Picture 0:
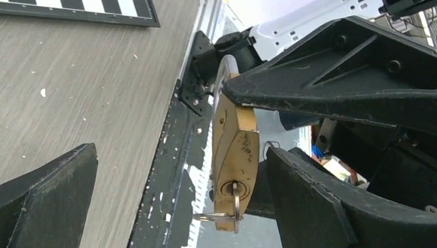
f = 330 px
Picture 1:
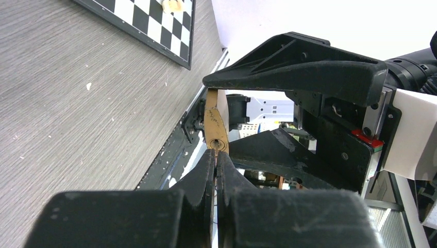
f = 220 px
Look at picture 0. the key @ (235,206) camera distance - 6.0 inches
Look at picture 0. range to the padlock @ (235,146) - 5.6 inches
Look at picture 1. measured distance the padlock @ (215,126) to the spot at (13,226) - 9.7 inches
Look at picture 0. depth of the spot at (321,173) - 4.3 inches
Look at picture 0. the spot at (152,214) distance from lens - 18.7 inches
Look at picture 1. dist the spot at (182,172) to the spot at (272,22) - 20.8 inches
